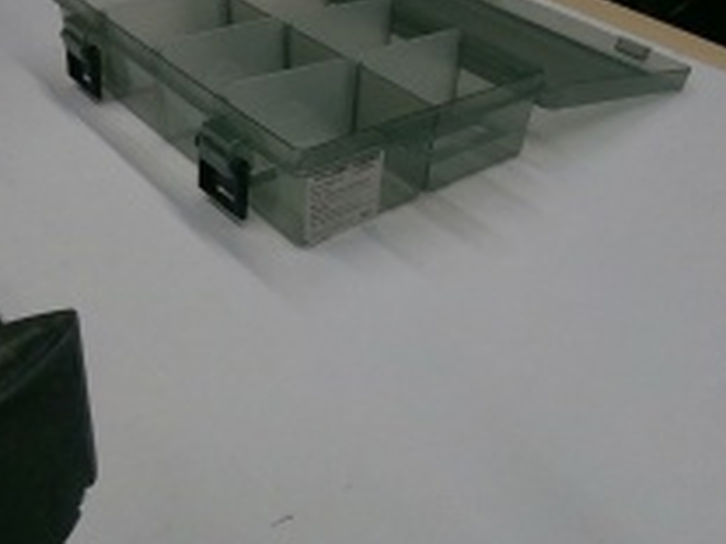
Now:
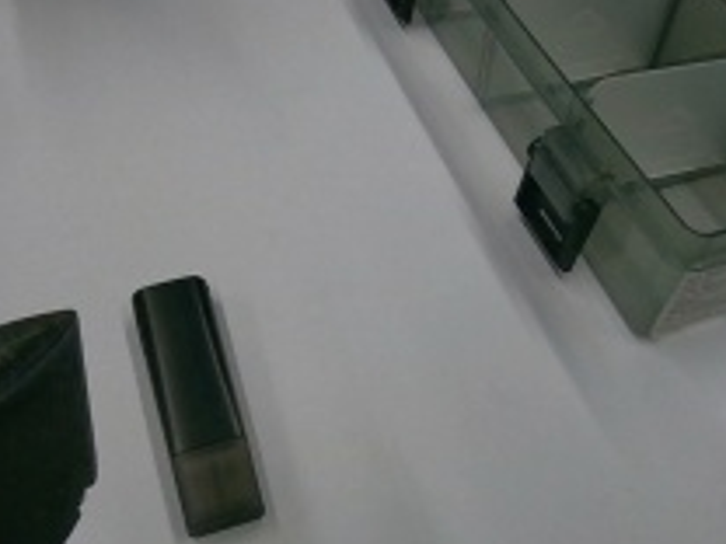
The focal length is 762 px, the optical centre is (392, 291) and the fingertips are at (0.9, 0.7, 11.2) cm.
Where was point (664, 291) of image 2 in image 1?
[300, 203]
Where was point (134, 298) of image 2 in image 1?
out of view
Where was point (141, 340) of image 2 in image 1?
out of view
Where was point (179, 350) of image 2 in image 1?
out of view
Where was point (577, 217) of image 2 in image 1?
[235, 173]
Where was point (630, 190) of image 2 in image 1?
[258, 139]
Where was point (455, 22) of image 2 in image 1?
[139, 95]
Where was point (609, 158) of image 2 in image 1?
[246, 129]
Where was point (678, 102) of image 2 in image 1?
[292, 97]
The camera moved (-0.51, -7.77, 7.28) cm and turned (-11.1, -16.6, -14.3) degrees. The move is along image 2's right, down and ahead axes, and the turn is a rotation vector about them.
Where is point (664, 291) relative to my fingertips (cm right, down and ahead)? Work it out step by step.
Match in image 1: (300, 203)
Lens distortion: small
Corrected for the turn = (300, 203) rotated by (11.1, 16.6, 14.3) degrees = (567, 54)
Shift in y = 54 - 291 = -237 px
Pixels from centre = 54 - 291 = -237 px
Depth = (focal length × move down - pixels from centre × move ahead) / shift = (762 × (-7.77) - (-237) × 7.28) / (-237) = (-5920.74 - (-1725.36)) / (-237) = -4195.38 / (-237) = 17.7 cm
Right of the camera = (x - centre x) × depth / focal length = (664 - 392) × 17.7 / 762 = 6.3 cm
Down from the camera = (y - centre y) × depth / focal length = (291 - 291) × 17.7 / 762 = 0.0 cm
Offset = (right, down, depth) - fingertips = (6.3, 0.0, 17.7) - (0.9, 0.7, 11.2) = (5.4, -0.7, 6.5) cm
If I closed now, would that point be between the fingertips? no
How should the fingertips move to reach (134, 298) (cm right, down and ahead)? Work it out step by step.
Match in image 1: out of view, so can't triangulate
Estimated depth ≈ 18.2 cm
Right of the camera = (x - centre x) × depth / focal length = (134 - 392) × 18.2 / 762 = -6.2 cm
Down from the camera = (y - centre y) × depth / focal length = (298 - 291) × 18.2 / 762 = 0.2 cm
Offset = (right, down, depth) - fingertips = (-6.2, 0.2, 18.2) - (0.9, 0.7, 11.2) = (-7.1, -0.5, 7.0) cm
If I closed now, would that point be between the fingertips? no
